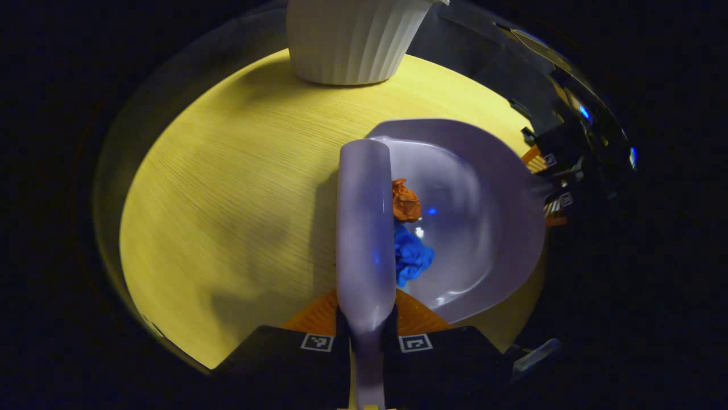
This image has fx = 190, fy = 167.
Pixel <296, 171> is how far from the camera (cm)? 16.0
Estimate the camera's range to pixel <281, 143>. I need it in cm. 16.3
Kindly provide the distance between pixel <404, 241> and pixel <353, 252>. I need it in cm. 5.8
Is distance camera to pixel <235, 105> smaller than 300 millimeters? yes
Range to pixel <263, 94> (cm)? 17.4
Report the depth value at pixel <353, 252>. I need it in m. 0.110
